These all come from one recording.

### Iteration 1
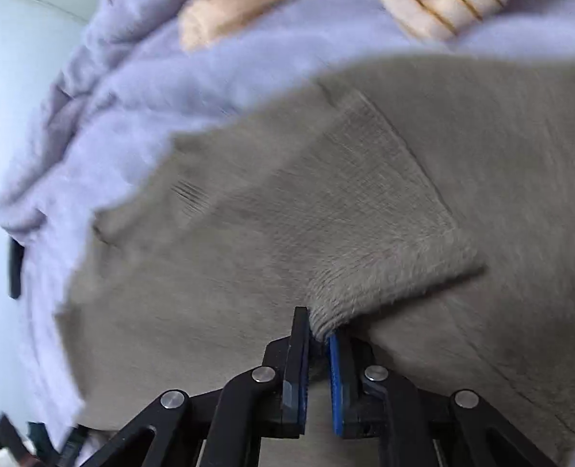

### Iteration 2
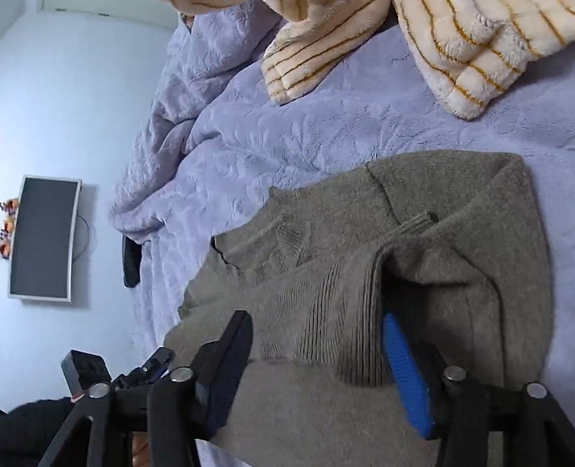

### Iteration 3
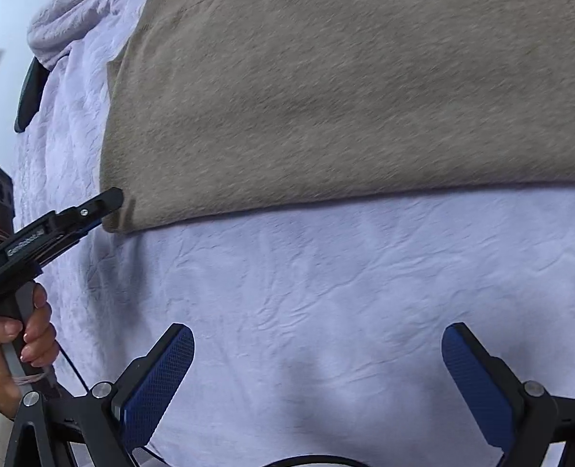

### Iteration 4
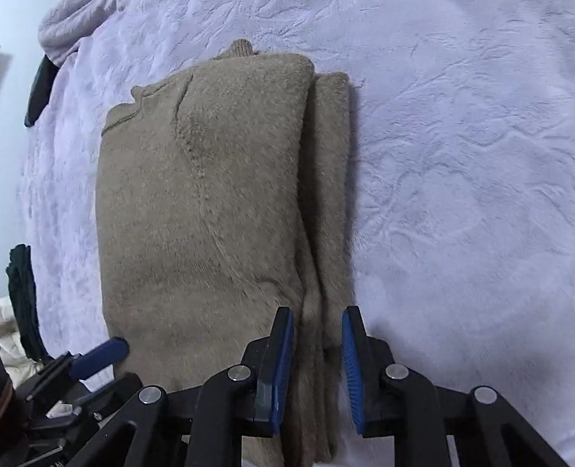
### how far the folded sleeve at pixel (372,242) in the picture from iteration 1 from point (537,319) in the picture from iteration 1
My estimate is 6.8 centimeters.

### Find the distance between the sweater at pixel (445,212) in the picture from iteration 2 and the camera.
The camera is 13.1 centimeters from the sweater at pixel (445,212) in the picture from iteration 2.

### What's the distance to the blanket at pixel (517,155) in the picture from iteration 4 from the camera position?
It's roughly 10.4 centimeters from the lens.

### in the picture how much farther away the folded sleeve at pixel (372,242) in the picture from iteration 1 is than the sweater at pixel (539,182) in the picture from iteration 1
3.8 centimeters more distance.

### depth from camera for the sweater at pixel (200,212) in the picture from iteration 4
Close to 14.2 centimeters.

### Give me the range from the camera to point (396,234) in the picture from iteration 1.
Maybe 10.3 centimeters.

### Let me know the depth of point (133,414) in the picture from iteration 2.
About 6.5 centimeters from the camera.

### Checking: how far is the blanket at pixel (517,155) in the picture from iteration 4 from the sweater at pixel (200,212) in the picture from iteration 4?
15.8 centimeters

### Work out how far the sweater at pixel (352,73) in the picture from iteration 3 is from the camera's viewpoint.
Approximately 14.7 centimeters.

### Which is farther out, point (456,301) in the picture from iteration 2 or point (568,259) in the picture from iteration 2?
Point (456,301) in the picture from iteration 2 is more distant.

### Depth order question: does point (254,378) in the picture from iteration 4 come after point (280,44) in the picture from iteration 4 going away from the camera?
no

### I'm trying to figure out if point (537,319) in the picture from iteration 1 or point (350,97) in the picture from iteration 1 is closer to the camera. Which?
Going with point (537,319) in the picture from iteration 1.

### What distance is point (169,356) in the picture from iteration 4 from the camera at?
I'd say 17.0 centimeters.

